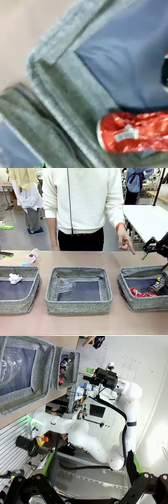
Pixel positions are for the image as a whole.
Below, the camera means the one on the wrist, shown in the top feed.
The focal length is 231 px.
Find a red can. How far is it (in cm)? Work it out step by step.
Position in the image: (150, 130)
Edge pixels: (147, 112), (149, 150)
Apparent size = √((149 - 147)² + (150 - 112)²) = 38 px
Actual size ≈ 4.7 cm
Depth = focal length · actual size / apparent size = 231 · 4.7 / 38 = 28.6 cm
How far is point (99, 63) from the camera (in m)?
0.297
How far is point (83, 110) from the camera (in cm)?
30.8
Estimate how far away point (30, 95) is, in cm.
36.1
